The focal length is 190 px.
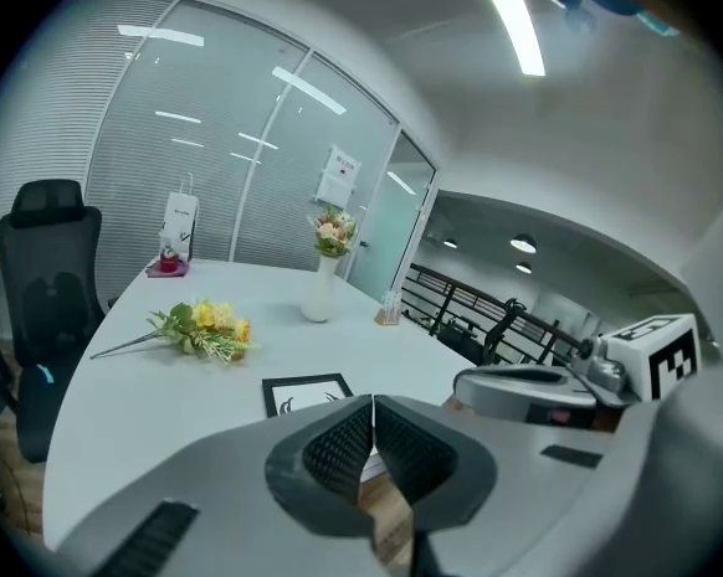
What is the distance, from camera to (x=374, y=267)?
2.817m

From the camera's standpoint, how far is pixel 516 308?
1.376 m

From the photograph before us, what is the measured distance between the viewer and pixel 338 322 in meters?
0.622

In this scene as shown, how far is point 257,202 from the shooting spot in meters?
1.238

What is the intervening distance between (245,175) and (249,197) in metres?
0.161

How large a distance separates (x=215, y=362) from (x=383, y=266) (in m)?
2.564

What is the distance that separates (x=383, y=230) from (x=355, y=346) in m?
2.442

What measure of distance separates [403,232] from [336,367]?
2444 mm

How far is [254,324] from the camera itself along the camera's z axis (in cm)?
45.0

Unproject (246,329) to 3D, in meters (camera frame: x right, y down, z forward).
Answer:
(-0.220, 0.076, 0.323)

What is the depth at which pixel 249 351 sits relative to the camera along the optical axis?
0.351m

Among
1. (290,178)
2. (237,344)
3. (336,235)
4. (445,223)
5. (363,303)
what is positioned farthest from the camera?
(445,223)

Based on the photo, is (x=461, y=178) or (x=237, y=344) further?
(x=461, y=178)

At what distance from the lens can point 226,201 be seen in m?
1.102

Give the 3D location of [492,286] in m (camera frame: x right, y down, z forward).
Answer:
(3.883, -0.117, 4.849)

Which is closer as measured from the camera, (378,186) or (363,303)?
(363,303)

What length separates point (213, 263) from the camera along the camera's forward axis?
76.1 centimetres

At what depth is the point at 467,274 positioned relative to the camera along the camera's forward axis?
17.382 feet

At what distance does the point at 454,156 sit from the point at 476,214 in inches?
86.81

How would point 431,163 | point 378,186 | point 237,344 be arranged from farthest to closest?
point 431,163 → point 378,186 → point 237,344

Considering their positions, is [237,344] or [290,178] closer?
[237,344]

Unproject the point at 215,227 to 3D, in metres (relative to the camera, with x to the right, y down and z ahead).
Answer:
(-1.025, -0.438, 1.118)

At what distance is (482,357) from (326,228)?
1702 mm
